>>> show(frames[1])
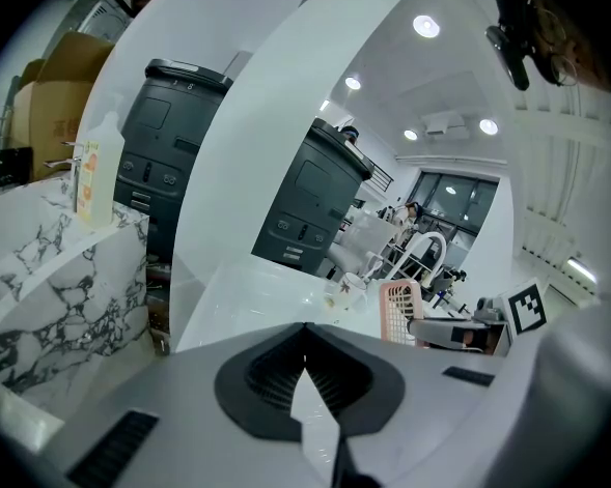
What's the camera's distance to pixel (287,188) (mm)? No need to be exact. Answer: About 657 millimeters
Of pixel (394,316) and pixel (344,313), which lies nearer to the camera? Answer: Pixel (394,316)
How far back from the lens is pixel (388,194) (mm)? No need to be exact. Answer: About 6807 millimeters
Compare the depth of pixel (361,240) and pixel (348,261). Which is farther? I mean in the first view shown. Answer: Pixel (361,240)
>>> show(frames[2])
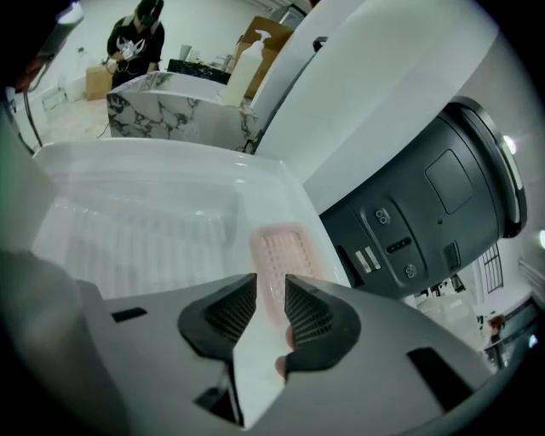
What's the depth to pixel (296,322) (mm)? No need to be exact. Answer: About 85 millimeters
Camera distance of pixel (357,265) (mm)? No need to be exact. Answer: About 436 millimeters
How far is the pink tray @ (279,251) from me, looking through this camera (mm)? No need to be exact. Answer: About 165 millimeters
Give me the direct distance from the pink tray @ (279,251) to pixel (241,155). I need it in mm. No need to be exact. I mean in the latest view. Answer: About 168 millimeters
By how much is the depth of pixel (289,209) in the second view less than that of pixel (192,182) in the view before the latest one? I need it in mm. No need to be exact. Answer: 109 millimeters
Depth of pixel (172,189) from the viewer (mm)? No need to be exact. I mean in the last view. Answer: About 140 millimeters
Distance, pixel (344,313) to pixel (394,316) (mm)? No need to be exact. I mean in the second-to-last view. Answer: About 251 millimeters
